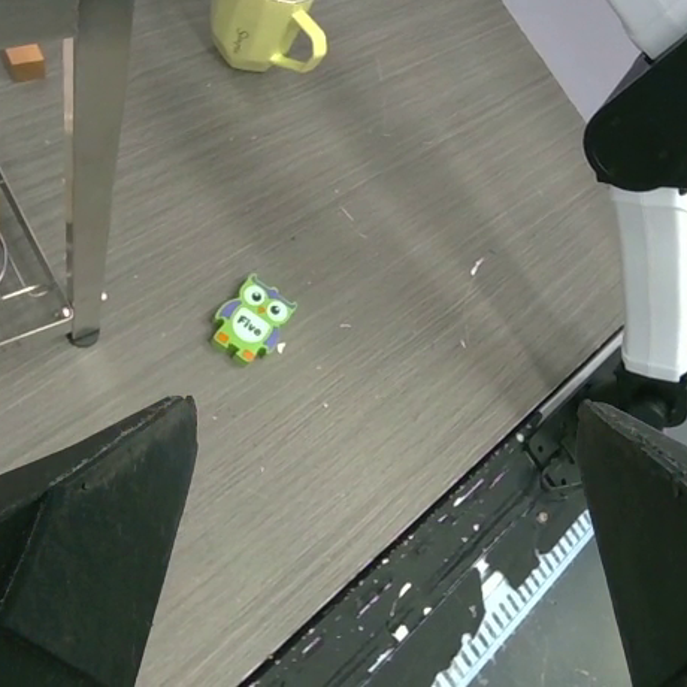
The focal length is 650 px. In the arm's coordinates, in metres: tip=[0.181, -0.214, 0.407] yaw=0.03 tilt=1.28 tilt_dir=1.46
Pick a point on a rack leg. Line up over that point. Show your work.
Rack leg: at (105, 151)
Going straight down, the gripper lands at: (167, 529)
Offset right in the picture ≈ -0.075 m
Offset up in the picture ≈ 0.136 m
Picture right, in the arm's axes = (cos(yaw), sin(yaw)) = (cos(0.03), sin(0.03)) = (1.000, 0.030)
Picture up, in the arm's axes = (-sin(yaw), cos(yaw)) = (-0.030, 1.000)
Move = offset right * picture right + offset up * picture up = -0.075 * (1.000, 0.030) + 0.136 * (-0.030, 1.000) = (-0.079, 0.134) m
Target = tip + move = (0.181, -0.214) + (-0.079, 0.134) = (0.102, -0.080) m
Length of the move = sqrt((-0.079)^2 + 0.134^2) = 0.156 m
Lined up already (within 0.02 m)? 0.156 >= 0.02, so no
